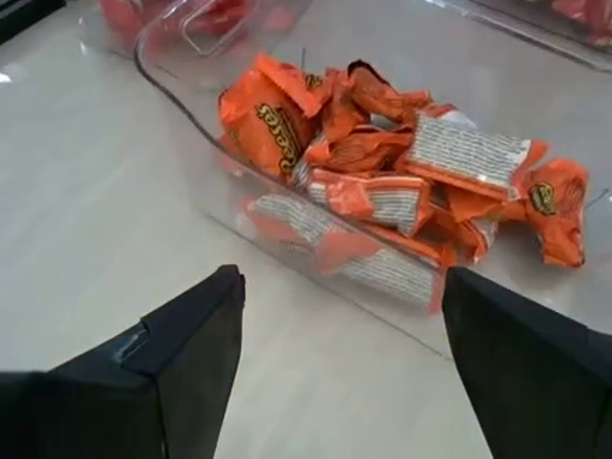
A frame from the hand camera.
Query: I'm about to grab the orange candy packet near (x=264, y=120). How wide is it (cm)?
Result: Best guess: 5.8 cm.
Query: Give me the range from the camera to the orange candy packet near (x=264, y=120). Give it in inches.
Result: The depth is 10.3 in.
